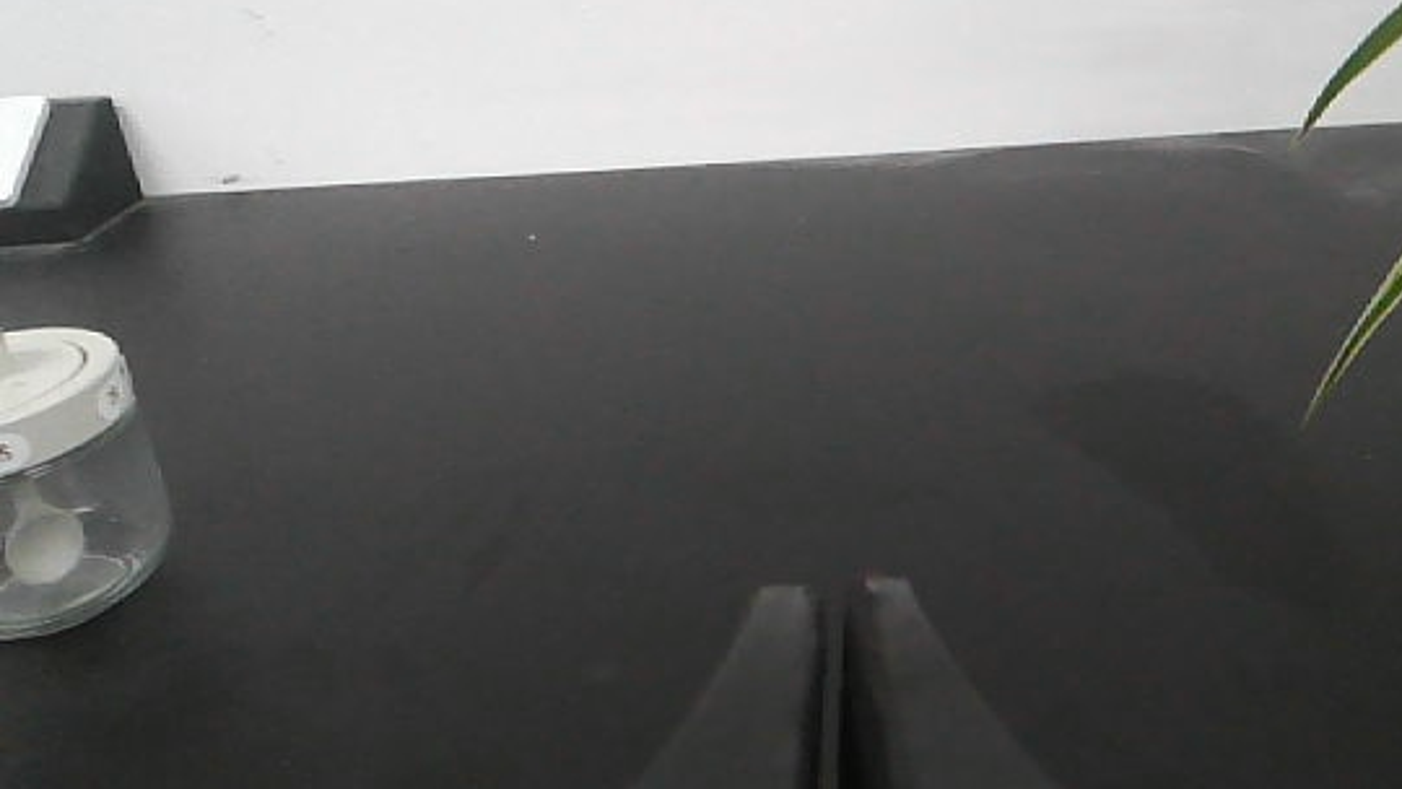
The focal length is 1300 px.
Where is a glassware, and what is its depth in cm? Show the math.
Pixel: (66, 481)
Edges: (85, 330), (85, 621)
Size in the image = 621 - 330 = 291 px
Physical size: about 9.4 cm
Depth = focal length * physical size / size in the image = 1300 * 9.4 / 291 = 42.0 cm
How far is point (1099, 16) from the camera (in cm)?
83.1
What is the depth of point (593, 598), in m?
0.397
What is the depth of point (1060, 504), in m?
0.433
